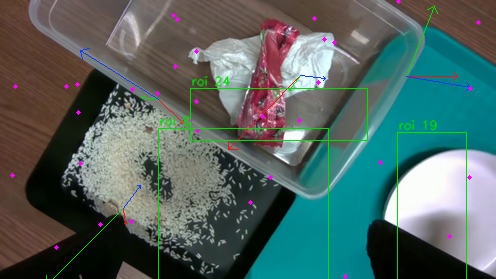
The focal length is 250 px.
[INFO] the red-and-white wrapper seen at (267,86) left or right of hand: Right
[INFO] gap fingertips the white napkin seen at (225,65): 8.1 in
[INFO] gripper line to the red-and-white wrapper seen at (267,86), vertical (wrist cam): 0.3 in up
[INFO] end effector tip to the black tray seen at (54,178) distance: 12.8 in
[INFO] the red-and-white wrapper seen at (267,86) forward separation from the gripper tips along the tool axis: 7.3 in
